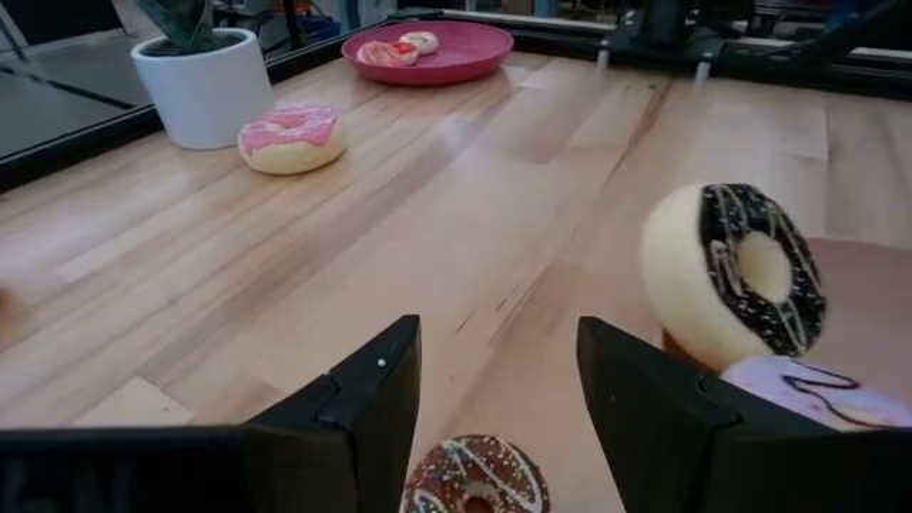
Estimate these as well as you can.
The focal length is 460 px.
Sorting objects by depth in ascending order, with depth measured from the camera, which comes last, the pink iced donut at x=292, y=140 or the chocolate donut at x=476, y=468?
The pink iced donut.
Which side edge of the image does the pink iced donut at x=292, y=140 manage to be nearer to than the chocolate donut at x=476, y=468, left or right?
Left.
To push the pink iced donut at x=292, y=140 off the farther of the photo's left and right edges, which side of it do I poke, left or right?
Left.
